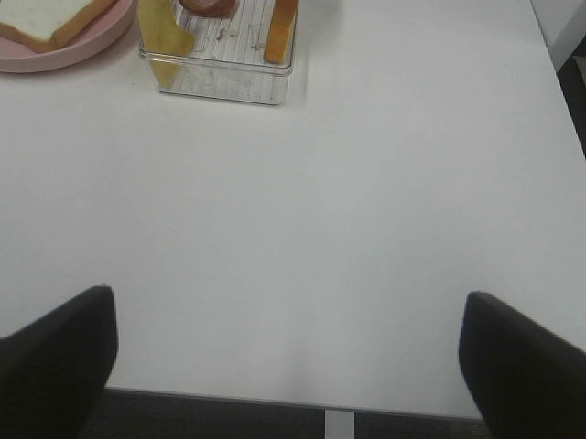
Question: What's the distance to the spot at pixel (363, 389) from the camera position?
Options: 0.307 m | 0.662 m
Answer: 0.307 m

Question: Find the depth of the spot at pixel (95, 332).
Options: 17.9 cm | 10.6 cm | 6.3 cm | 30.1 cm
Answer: 10.6 cm

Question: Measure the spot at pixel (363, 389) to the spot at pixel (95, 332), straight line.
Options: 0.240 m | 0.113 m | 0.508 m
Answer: 0.240 m

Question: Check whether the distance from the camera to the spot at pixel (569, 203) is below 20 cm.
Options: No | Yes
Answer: No

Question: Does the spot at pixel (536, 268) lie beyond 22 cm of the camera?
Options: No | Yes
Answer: Yes

